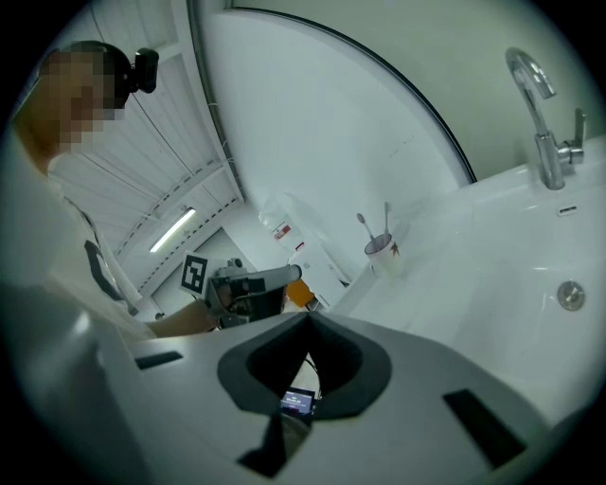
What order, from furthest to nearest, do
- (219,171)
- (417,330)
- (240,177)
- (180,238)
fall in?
(180,238) > (240,177) > (219,171) > (417,330)

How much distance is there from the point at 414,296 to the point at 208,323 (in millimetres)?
385

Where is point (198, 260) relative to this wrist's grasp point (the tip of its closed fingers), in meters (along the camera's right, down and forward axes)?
(-0.157, -0.021, 0.081)

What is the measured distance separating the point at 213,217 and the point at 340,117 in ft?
14.418

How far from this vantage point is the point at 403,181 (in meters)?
0.420

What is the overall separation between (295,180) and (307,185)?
13.7 cm

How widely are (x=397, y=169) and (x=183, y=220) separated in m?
3.125

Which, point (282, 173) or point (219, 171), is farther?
point (219, 171)

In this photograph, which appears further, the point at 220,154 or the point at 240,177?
the point at 240,177

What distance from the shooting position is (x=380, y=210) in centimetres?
60.4

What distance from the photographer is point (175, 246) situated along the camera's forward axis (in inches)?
129.16

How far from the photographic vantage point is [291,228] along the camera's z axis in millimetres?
1345

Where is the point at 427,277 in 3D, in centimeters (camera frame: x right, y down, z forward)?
(26.1, 8.0, 25.1)

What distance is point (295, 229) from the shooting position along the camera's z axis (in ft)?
4.496

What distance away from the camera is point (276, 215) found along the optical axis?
1334 mm

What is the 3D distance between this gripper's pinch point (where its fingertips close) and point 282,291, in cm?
13.8

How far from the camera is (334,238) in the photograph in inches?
46.40

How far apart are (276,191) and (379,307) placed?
59.61 inches

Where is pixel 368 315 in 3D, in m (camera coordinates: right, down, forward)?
(0.135, 0.165, 0.277)

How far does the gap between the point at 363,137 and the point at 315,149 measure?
0.287 metres

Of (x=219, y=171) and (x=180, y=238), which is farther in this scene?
(x=180, y=238)

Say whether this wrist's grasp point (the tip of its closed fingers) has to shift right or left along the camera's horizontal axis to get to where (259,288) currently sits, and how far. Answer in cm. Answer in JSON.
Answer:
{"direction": "left", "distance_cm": 6.1}

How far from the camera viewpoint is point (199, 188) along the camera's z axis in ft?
7.915

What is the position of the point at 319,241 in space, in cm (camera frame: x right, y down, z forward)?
(13.8, 1.0, 151.2)

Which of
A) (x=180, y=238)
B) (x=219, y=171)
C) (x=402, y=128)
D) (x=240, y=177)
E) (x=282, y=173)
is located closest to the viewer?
(x=402, y=128)

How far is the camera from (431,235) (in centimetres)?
33.0

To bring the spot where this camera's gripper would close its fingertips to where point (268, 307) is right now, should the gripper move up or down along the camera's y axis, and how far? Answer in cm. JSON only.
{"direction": "down", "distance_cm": 6.5}
